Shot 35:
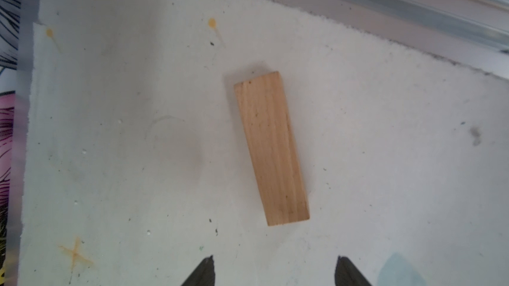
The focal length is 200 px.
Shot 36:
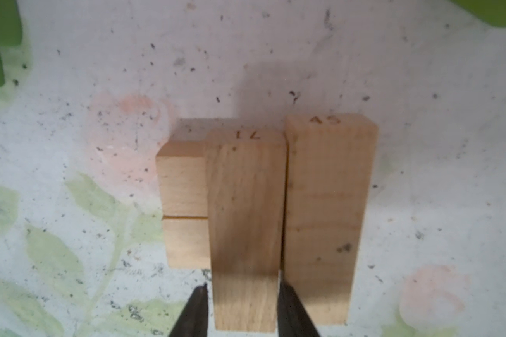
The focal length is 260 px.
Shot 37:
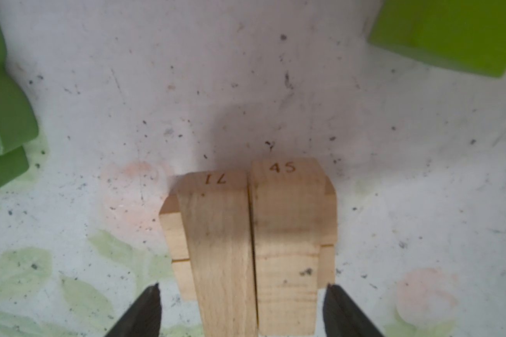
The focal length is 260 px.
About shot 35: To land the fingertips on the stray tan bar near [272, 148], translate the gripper 0.0 centimetres left, 4.2 centimetres up and 3.5 centimetres forward.
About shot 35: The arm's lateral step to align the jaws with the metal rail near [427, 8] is 8.9 centimetres right.
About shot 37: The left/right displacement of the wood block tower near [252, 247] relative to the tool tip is 0.5 centimetres right.
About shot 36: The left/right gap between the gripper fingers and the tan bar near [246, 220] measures 0.2 centimetres right.
